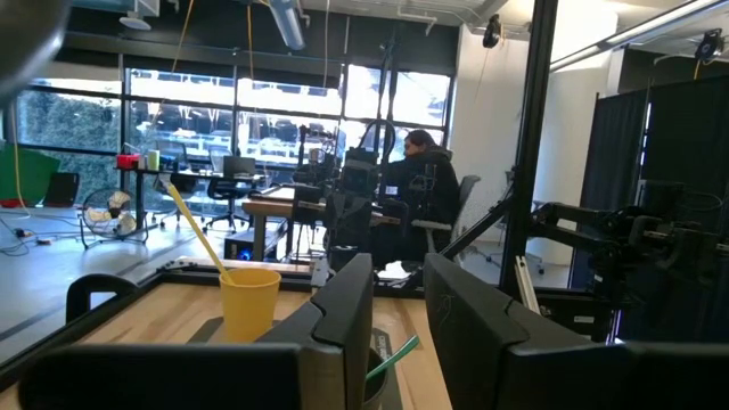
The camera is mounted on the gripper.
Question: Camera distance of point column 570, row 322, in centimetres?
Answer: About 80.8 centimetres.

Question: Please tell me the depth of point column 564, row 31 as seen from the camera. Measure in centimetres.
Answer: About 353.1 centimetres.

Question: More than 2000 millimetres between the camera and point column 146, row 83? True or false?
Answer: True.

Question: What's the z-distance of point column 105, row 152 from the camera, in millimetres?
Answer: About 4388 millimetres.

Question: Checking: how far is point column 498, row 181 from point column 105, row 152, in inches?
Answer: About 185.3 inches.

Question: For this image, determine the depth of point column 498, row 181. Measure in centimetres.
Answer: About 434.9 centimetres.

